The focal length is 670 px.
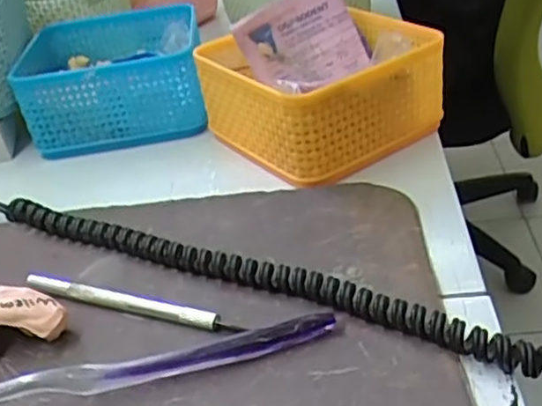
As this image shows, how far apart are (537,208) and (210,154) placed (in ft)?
4.766

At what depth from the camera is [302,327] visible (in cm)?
29.7

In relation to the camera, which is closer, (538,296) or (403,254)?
(403,254)

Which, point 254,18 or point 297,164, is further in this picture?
point 254,18

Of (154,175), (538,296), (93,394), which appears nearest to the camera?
(93,394)

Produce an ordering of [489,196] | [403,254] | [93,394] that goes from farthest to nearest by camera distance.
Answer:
[489,196] → [403,254] → [93,394]

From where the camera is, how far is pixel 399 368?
27.8 centimetres

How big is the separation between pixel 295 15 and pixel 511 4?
0.858m

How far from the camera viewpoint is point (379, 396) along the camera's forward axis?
0.873ft

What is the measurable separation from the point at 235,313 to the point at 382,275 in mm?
75

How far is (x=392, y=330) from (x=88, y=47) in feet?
1.286

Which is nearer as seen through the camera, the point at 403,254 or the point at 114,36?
the point at 403,254

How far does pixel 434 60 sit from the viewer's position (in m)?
0.431

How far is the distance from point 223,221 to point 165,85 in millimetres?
130

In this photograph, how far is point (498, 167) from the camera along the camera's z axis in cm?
166.8

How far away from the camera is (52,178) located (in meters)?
0.466

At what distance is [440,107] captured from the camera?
0.449m

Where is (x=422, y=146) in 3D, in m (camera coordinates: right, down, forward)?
(0.102, -0.038, 0.445)

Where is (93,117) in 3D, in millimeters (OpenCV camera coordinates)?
(-124, -60, 480)

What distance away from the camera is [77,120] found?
1.575 ft

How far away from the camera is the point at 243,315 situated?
12.68 inches

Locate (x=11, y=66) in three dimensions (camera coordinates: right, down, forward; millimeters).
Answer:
(-181, -96, 480)

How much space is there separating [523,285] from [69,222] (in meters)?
1.244
